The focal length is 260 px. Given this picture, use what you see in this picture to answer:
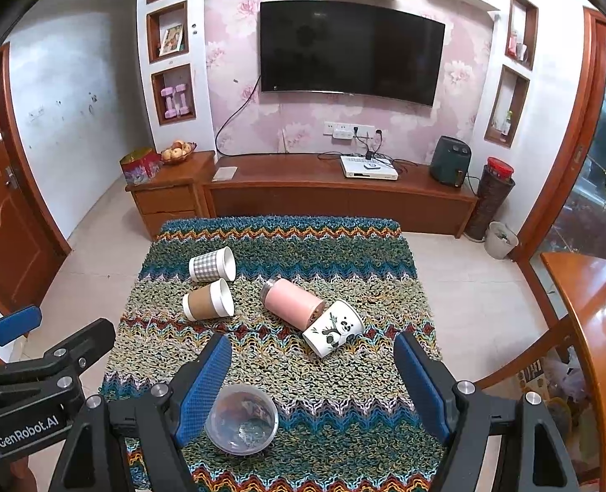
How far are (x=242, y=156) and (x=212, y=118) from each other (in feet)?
1.163

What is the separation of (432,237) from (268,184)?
1160 millimetres

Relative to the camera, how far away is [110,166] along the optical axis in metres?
2.032

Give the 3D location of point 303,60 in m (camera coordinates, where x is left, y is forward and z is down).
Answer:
(0.011, 1.207, -1.084)

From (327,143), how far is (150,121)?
4.017 feet

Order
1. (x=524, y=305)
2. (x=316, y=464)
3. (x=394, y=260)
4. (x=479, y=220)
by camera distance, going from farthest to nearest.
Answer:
(x=479, y=220) > (x=524, y=305) > (x=394, y=260) > (x=316, y=464)

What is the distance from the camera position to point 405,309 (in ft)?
1.539

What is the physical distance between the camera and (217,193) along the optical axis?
4.815 feet

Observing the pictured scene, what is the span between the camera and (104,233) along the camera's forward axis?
1.686 meters

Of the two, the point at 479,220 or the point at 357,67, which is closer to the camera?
the point at 357,67

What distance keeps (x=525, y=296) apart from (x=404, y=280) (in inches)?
59.73

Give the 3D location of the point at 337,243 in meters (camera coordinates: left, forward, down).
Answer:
(-0.081, 0.608, -0.007)

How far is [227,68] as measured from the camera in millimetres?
1262

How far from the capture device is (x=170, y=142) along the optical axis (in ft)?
4.840

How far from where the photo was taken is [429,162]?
1680 mm

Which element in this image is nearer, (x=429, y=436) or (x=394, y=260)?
(x=429, y=436)

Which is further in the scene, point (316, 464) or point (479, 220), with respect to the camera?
point (479, 220)

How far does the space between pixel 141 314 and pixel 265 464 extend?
0.386 m

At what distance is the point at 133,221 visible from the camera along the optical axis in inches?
69.75

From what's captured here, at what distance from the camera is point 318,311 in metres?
0.419

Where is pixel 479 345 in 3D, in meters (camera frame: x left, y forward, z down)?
(-0.933, 1.040, 0.508)

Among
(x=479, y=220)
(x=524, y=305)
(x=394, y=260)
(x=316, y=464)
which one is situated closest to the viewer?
(x=316, y=464)

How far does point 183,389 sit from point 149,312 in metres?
0.494
